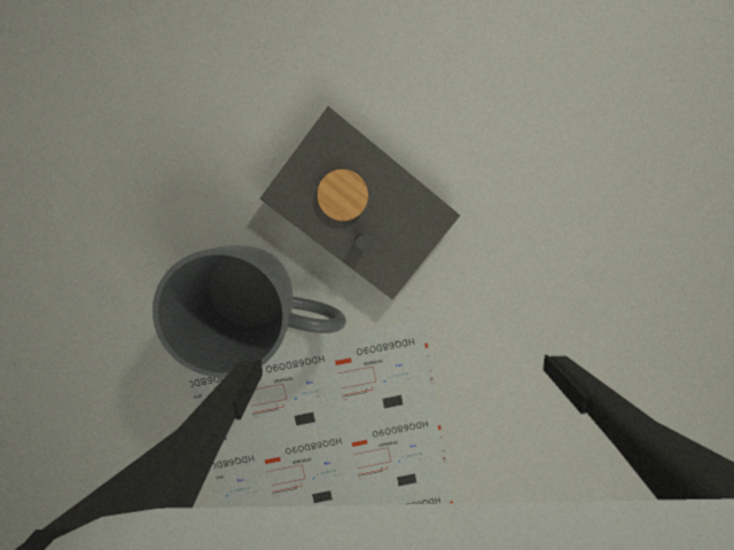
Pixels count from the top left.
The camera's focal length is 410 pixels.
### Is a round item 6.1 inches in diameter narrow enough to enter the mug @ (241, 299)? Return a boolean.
false

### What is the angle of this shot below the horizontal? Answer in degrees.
79 deg

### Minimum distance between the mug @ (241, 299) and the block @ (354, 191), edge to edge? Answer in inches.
1.1 inches

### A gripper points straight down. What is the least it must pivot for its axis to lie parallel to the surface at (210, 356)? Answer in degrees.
2 deg

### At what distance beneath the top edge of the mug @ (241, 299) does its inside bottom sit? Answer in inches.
3.1 inches

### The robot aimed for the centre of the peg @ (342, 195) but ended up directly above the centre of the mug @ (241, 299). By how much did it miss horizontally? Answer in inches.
4.3 inches

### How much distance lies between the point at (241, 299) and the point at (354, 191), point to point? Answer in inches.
5.1 inches

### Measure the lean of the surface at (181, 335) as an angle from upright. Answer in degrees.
2 deg

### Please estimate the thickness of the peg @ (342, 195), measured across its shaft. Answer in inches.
1.5 inches

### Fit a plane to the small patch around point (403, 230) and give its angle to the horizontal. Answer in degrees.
0 deg

